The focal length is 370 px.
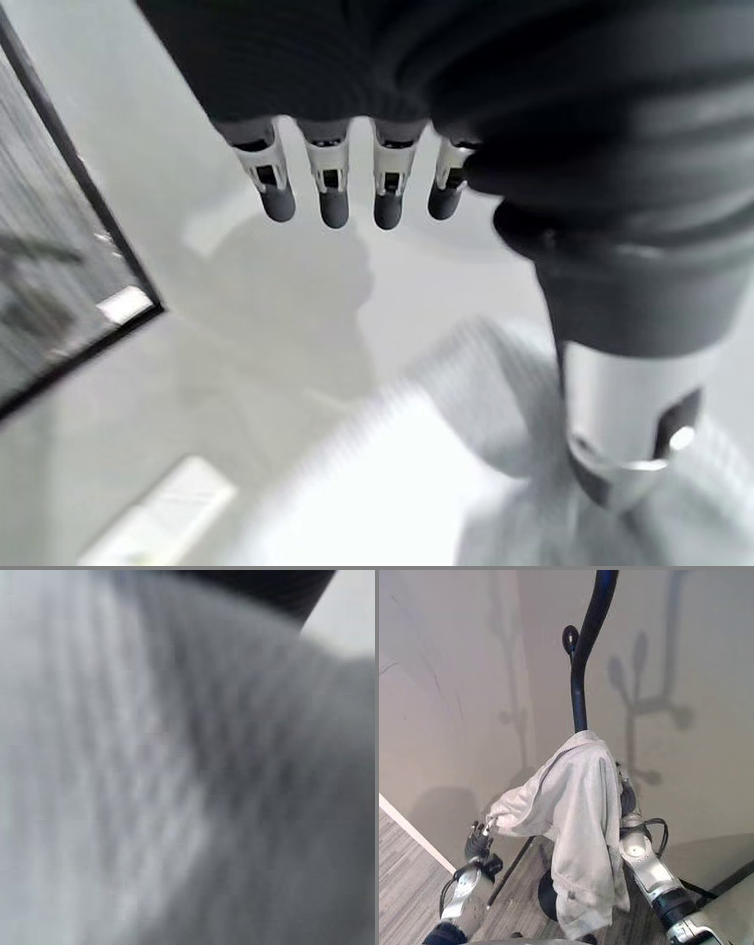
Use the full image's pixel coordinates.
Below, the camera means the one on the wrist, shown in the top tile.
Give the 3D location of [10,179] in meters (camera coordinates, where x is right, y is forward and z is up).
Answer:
(-0.584, 0.570, 0.194)

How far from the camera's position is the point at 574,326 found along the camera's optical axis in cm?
10.6

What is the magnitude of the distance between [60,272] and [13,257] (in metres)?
0.071

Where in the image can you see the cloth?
(495, 472)

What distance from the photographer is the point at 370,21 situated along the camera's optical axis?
65 millimetres

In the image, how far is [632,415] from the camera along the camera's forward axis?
0.420 feet

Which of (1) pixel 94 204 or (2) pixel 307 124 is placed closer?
(2) pixel 307 124

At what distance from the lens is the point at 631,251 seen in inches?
2.57

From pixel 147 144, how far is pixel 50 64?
0.207 meters

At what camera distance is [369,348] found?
49.3 centimetres

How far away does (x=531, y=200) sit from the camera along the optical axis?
7.1 cm

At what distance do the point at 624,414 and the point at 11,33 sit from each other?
0.825 metres

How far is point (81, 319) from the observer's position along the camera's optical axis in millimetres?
714

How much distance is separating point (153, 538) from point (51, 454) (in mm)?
217

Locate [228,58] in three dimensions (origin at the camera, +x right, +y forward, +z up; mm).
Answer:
(-33, 78, 52)

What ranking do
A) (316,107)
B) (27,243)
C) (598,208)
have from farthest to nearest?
(27,243) > (316,107) > (598,208)

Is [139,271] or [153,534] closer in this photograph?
[153,534]

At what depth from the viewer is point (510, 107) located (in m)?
0.057
